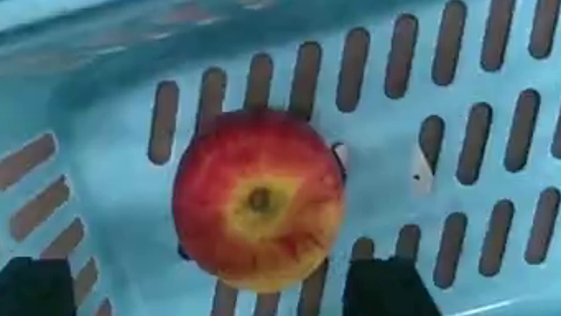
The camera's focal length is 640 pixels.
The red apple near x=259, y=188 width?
About 0.062 meters.

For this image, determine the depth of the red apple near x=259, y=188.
About 0.230 meters.

